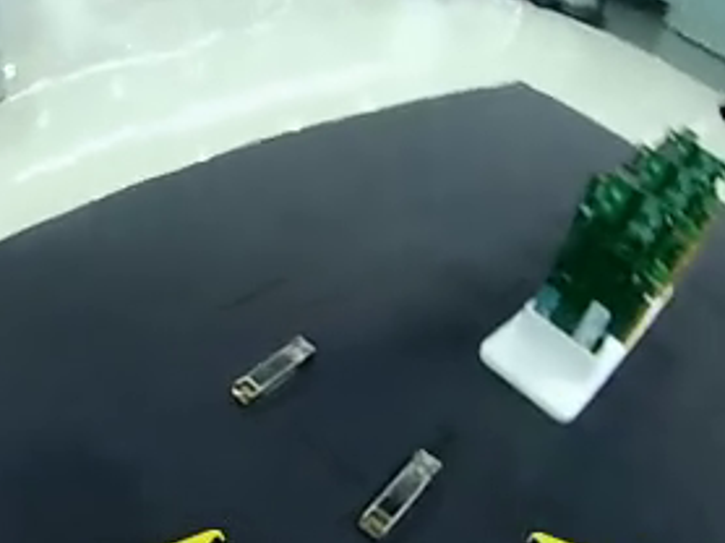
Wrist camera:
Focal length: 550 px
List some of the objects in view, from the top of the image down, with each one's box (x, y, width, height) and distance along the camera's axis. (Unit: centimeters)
1. white plastic holder: [480, 287, 193, 136]; 37.1 cm
2. small metal module: [232, 337, 84, 70]; 32.8 cm
3. small metal module: [360, 449, 83, 91]; 28.6 cm

